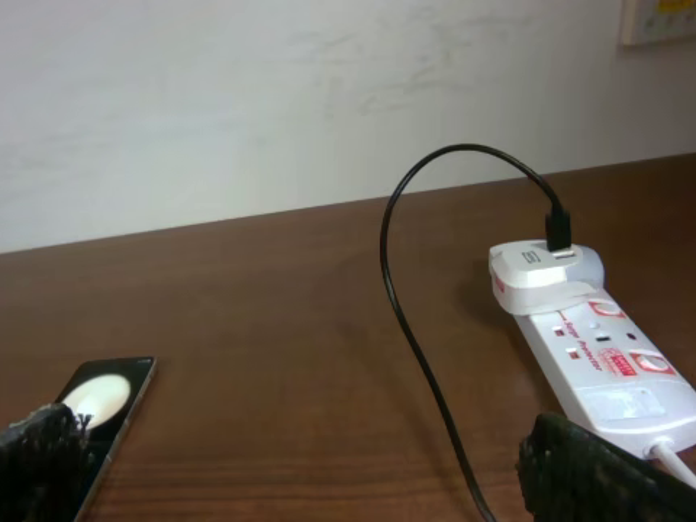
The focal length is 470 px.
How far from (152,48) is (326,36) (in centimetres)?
20.0

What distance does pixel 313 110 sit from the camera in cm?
56.7

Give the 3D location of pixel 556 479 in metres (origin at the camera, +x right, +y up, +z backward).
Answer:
(0.037, -0.039, -0.088)

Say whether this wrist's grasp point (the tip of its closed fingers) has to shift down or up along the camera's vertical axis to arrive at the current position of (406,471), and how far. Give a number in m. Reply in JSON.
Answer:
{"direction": "down", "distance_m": 0.088}

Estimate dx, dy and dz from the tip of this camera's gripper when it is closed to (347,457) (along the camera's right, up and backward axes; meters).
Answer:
(0.008, -0.086, -0.195)

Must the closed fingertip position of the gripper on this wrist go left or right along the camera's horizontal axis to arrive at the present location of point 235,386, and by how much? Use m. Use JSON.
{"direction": "left", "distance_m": 0.077}

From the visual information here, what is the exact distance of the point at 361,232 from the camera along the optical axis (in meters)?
0.547

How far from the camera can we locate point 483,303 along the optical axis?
404 mm

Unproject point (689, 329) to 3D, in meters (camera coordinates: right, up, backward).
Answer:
(0.240, -0.049, -0.353)

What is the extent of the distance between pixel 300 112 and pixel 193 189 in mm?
175

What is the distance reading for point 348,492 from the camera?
270mm

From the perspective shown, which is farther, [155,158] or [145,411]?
[155,158]

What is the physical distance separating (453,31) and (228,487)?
0.506 m

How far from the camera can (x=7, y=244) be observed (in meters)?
0.630

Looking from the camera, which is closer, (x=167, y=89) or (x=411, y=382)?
(x=411, y=382)

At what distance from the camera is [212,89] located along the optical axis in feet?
1.792

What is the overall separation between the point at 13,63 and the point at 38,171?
0.134 m

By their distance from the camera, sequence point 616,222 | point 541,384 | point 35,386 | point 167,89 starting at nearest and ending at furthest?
1. point 541,384
2. point 35,386
3. point 616,222
4. point 167,89

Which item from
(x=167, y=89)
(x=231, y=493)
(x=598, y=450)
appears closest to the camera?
(x=598, y=450)

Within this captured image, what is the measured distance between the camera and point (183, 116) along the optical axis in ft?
1.835

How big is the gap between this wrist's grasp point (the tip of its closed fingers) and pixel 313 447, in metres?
0.221

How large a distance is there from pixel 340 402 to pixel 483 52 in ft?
1.412

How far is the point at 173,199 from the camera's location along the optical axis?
0.613 meters

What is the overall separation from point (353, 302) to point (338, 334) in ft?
0.149

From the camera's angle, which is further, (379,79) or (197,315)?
(379,79)

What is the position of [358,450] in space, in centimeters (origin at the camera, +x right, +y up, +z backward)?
(0.6, -11.7, -29.3)

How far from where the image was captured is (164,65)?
1.737 feet
